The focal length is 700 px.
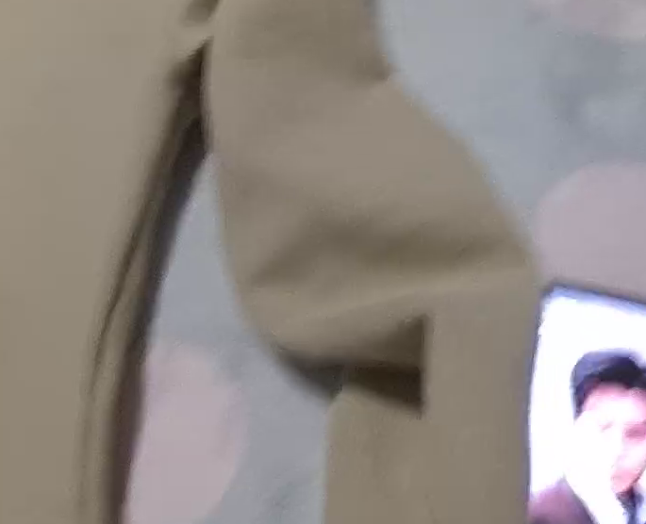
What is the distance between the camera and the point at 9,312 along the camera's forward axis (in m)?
0.249

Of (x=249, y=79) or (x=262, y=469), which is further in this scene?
(x=249, y=79)

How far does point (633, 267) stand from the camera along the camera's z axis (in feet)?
0.722

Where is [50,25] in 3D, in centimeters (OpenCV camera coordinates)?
(-14.3, -12.5, 33.1)

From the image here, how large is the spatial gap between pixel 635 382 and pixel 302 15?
184mm

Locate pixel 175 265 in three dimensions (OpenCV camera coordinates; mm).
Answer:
(-52, 0, 245)

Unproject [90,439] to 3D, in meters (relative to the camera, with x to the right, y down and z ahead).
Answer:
(-0.077, 0.053, 0.214)

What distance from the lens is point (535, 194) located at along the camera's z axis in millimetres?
241

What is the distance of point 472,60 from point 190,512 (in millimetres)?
205

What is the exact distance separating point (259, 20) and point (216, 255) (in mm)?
94

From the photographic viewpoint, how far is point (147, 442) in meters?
0.212

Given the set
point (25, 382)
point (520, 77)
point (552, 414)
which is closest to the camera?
point (552, 414)

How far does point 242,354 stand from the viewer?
0.219 metres

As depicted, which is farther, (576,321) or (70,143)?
(70,143)

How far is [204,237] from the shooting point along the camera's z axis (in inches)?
9.80

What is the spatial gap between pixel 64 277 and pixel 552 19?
23.1cm

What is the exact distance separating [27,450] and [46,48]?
20.1 cm

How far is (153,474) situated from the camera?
0.206 metres

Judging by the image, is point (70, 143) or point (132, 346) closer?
point (132, 346)

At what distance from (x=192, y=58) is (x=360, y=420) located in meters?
0.167

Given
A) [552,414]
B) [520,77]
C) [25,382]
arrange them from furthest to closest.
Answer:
[520,77]
[25,382]
[552,414]

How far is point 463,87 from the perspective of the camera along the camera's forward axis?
0.275 meters

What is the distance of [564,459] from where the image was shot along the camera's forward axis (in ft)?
0.611
